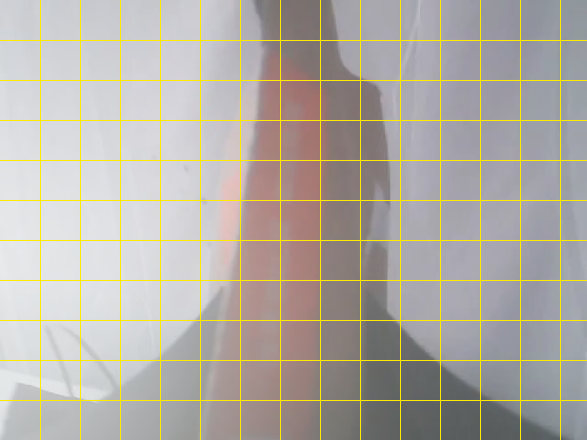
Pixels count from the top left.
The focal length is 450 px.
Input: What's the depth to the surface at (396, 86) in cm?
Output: 55.8 cm
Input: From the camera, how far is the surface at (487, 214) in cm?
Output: 58.2 cm
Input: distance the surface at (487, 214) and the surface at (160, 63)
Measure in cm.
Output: 46.6 cm
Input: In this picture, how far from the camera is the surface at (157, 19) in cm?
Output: 57.4 cm
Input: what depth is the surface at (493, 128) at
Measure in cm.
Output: 54.4 cm
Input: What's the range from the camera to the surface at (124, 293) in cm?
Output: 76.8 cm
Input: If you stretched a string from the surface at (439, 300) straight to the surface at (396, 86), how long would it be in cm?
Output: 30.3 cm
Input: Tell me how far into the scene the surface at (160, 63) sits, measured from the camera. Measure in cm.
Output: 59.5 cm
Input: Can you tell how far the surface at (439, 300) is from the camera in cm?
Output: 63.9 cm
